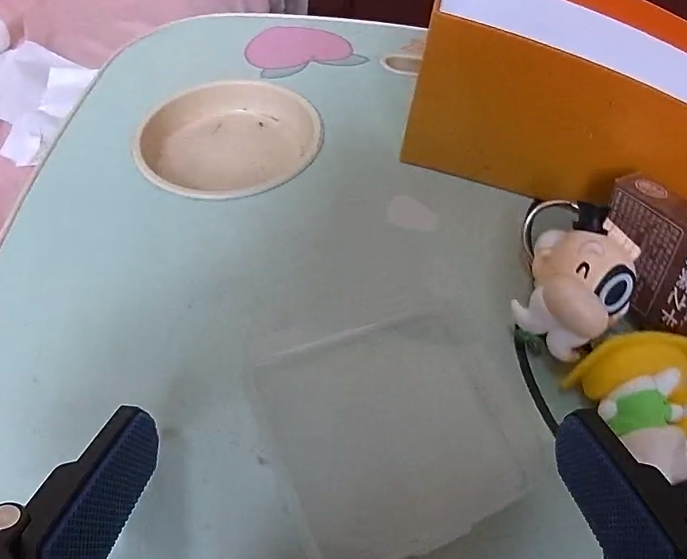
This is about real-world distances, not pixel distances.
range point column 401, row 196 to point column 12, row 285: 15 cm
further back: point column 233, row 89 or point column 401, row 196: point column 233, row 89
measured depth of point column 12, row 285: 14 cm
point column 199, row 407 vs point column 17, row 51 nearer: point column 199, row 407
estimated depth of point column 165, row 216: 17 cm
